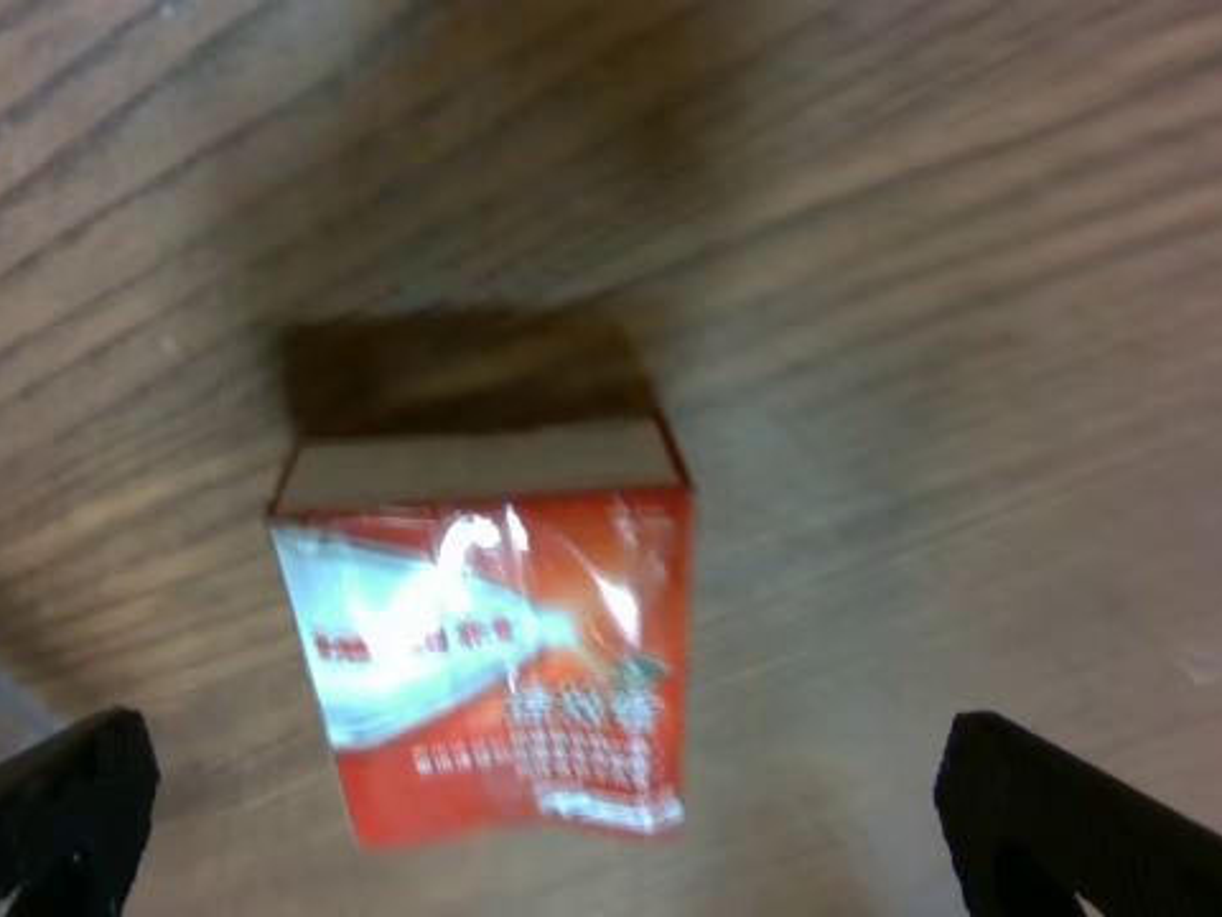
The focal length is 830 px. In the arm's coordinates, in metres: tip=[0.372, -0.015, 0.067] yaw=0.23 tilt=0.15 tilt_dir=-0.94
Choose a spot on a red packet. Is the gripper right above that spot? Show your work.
Red packet: at (482, 551)
Spot straight below the gripper: (518, 515)
Error right in the image: about -0.006 m
Error up in the image: about -0.007 m
Image right, in the arm's axes = (cos(yaw), sin(yaw)) = (cos(0.23), sin(0.23)) = (0.974, 0.228)
Image up, in the arm's axes = (-sin(yaw), cos(yaw)) = (-0.228, 0.974)
Move = error right * image right + error up * image up = -0.006 * (0.974, 0.228) + (-0.007) * (-0.228, 0.974) = (-0.004, -0.008) m
Target = tip + move = (0.372, -0.015) + (-0.004, -0.008) = (0.368, -0.023) m
Length of the move = sqrt((-0.004)^2 + (-0.008)^2) = 0.009 m
Lined up (within 0.02 m)? 0.009 < 0.02, so yes
